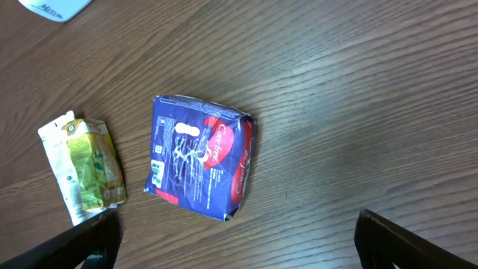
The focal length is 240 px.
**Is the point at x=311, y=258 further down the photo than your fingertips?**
yes

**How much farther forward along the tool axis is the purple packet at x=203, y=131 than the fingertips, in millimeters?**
171 millimeters

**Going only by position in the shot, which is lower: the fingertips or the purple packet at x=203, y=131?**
the fingertips

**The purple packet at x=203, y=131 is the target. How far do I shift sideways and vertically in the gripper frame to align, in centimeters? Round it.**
4 centimeters to the left, 4 centimeters down

